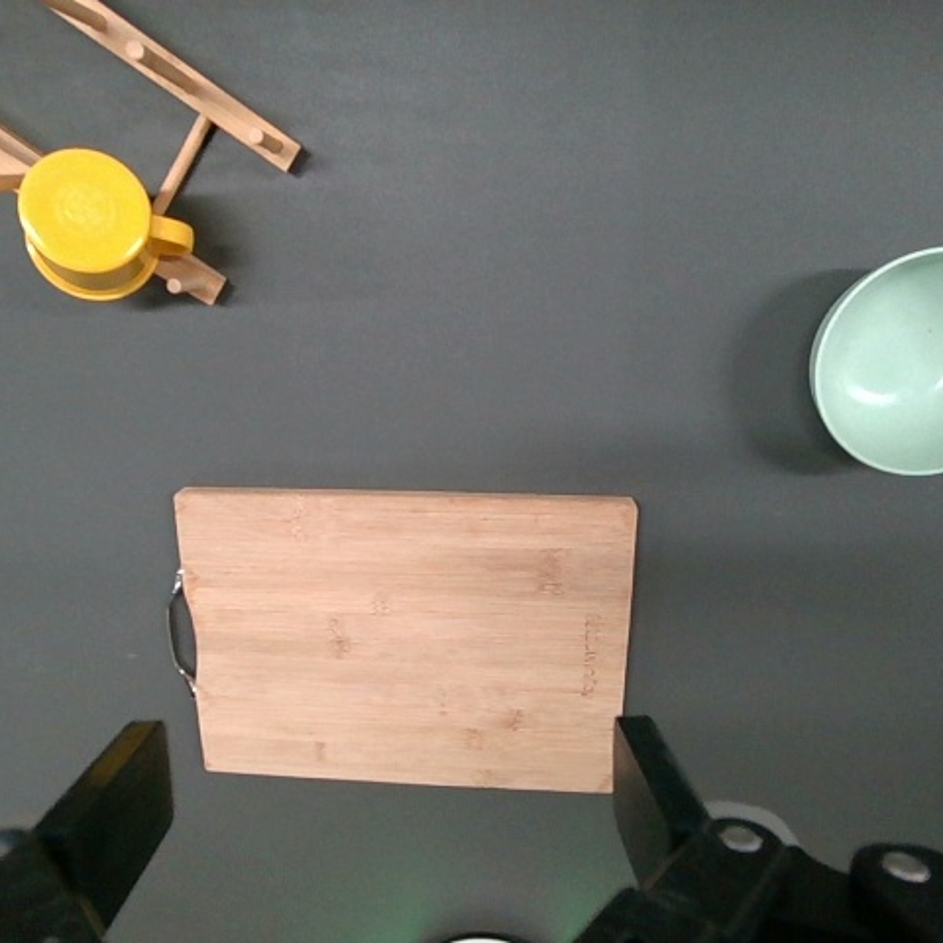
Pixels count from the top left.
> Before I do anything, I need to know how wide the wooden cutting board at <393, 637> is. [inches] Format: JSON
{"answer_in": 12.7}
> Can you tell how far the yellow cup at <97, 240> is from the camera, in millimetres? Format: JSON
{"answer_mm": 412}
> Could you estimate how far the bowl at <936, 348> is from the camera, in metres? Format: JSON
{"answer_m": 0.480}
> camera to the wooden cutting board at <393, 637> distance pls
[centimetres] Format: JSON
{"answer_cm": 56.7}
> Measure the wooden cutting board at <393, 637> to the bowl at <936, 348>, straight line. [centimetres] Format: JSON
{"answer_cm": 41.3}
